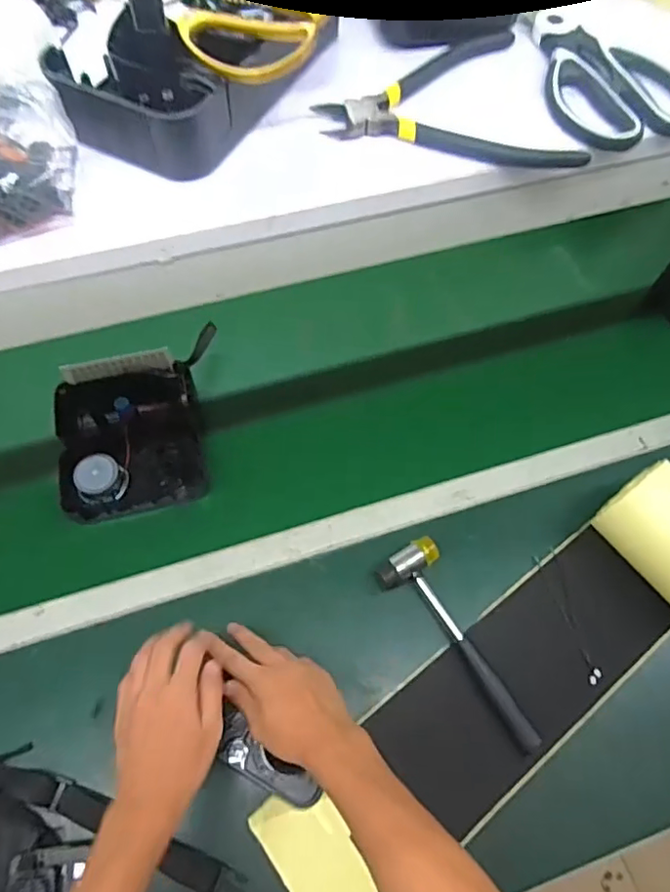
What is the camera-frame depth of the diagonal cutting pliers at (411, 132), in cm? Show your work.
Edge pixels: (311, 107), (590, 158)
Actual span across the view ≈ 16.3 cm
Apparent span = √((590 - 311)² + (158 - 107)²) = 284 px
Focal length ≈ 580 px
Distance from the camera = focal length · actual span / apparent span = 580 · 16.3 / 284 = 33.3 cm
